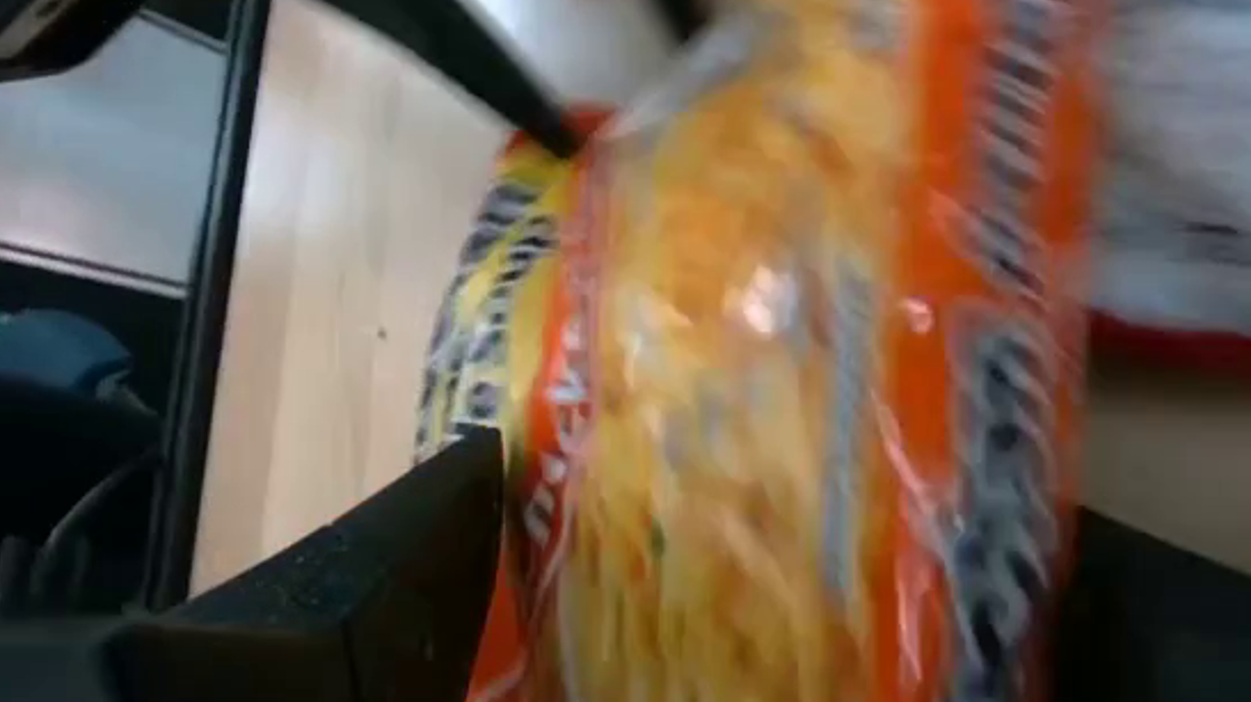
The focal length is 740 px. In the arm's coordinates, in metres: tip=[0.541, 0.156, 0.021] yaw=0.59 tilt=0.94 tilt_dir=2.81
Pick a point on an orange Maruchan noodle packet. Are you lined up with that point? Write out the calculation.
Orange Maruchan noodle packet: pixel (794, 405)
Going straight down, the gripper lands at: (688, 467)
Error right in the picture ≈ 0.028 m
Error up in the picture ≈ 0.000 m
Picture right, in the arm's axes = (cos(yaw), sin(yaw)) = (cos(0.59), sin(0.59)) = (0.831, 0.556)
Picture up, in the arm's axes = (-sin(yaw), cos(yaw)) = (-0.556, 0.831)
Move = error right × picture right + error up × picture up = 0.028 × (0.831, 0.556) + 0.000 × (-0.556, 0.831) = (0.023, 0.016) m
New position = tip + move = (0.541, 0.156) + (0.023, 0.016) = (0.564, 0.172) m
Length of the move = √(0.023² + 0.016²) = 0.028 m
Lined up (within 0.02 m)? 0.028 ≥ 0.02, so no
